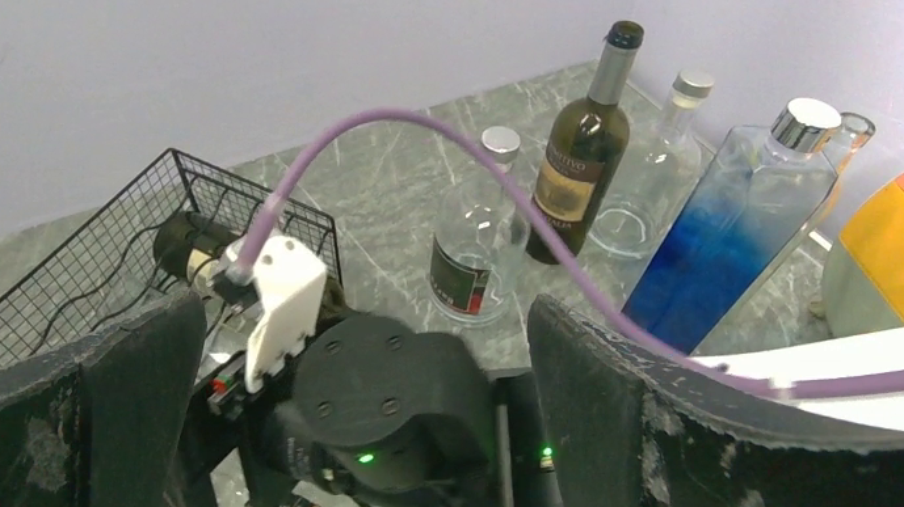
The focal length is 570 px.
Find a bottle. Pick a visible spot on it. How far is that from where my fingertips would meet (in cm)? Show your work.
Where the fingertips would meet: at (364, 298), depth ≈ 14.9 cm
Bottle: at (588, 136), depth ≈ 53.8 cm
Forward = object depth - fingertip depth = 53.8 - 14.9 = 38.9 cm
Right of the fingertips ≈ 19.7 cm
Down from the fingertips ≈ -10.8 cm
Distance = √(forward² + right² + down²) = √(38.9² + 19.7² + (-10.8)²) = 44.9 cm
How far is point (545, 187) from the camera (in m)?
0.60
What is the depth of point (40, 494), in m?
0.08
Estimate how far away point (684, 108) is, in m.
0.55
